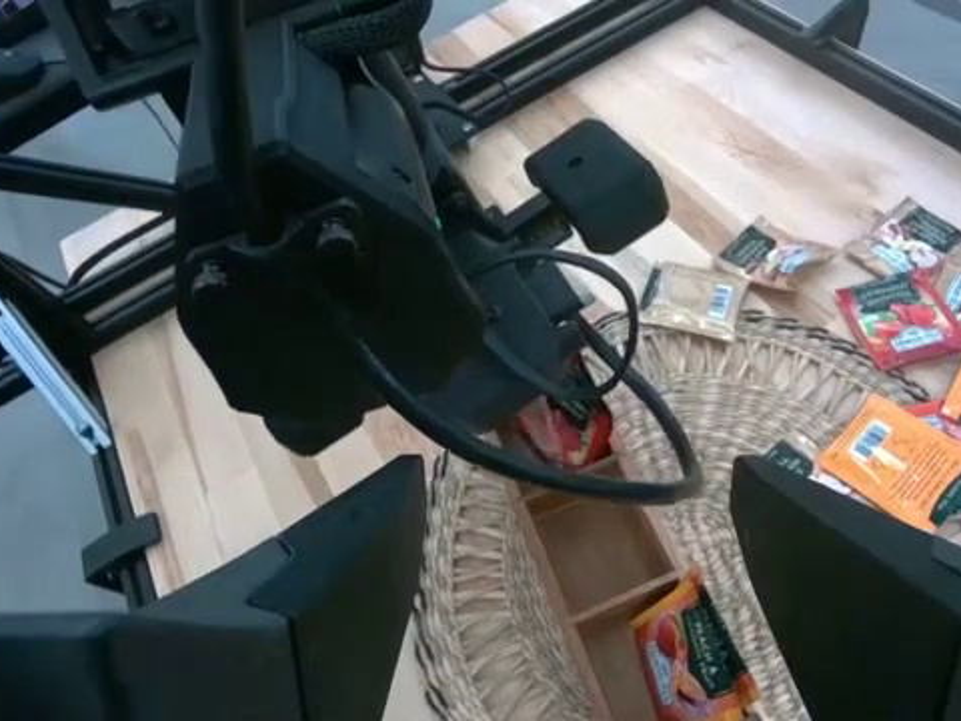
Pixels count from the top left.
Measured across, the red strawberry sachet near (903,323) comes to 7 centimeters.
